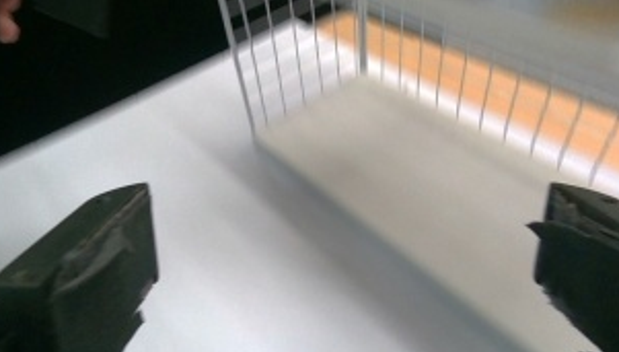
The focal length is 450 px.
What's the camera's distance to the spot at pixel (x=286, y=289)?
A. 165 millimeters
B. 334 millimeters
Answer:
B
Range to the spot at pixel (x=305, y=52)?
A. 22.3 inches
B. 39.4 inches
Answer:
A
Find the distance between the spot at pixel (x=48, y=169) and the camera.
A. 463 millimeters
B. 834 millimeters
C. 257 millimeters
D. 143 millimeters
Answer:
A
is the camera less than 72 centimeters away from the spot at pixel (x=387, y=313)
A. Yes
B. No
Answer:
A
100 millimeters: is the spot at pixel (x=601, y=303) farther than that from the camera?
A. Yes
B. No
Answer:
B
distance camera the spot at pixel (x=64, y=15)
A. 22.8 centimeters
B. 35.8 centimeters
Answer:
A
